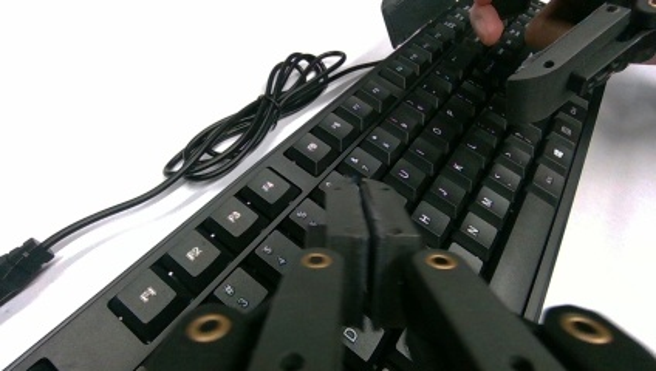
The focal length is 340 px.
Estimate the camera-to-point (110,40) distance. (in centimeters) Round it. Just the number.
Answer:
21
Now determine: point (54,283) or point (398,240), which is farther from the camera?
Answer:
point (54,283)
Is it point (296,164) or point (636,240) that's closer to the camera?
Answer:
point (296,164)
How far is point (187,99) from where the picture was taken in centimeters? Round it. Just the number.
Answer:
19
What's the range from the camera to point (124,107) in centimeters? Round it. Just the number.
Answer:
18
